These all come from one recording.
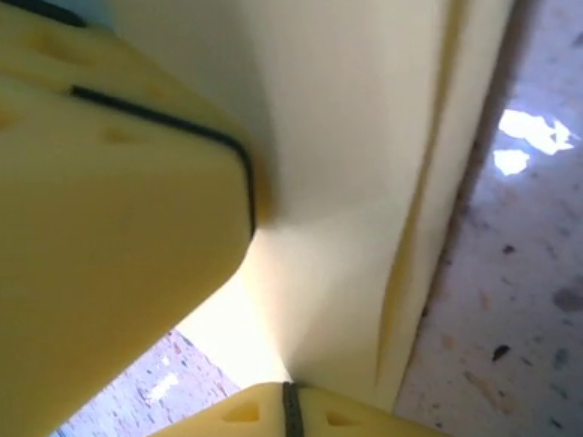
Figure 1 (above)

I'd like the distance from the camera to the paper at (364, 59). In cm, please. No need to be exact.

approx. 6 centimeters

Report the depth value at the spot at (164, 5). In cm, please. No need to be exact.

approx. 8 centimeters

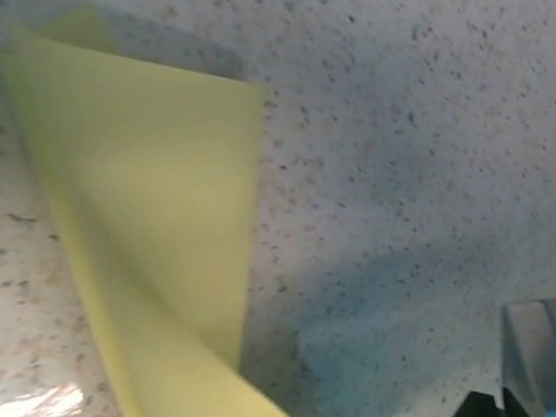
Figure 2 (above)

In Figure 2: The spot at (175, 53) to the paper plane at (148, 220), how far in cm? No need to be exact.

approx. 5 centimeters

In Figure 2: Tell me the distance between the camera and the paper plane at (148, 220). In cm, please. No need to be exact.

approx. 17 centimeters

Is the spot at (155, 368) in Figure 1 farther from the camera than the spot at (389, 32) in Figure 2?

nope

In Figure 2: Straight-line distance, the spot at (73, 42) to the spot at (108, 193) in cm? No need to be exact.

approx. 4 centimeters

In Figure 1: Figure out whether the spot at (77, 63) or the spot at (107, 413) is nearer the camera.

the spot at (77, 63)

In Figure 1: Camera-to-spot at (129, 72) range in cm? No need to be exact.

approx. 8 centimeters

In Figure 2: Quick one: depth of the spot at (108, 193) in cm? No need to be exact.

approx. 16 centimeters

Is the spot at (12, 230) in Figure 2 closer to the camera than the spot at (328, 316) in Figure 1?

nope

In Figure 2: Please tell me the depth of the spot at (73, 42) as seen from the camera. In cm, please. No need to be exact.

approx. 15 centimeters

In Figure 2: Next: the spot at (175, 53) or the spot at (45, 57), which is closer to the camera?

the spot at (45, 57)

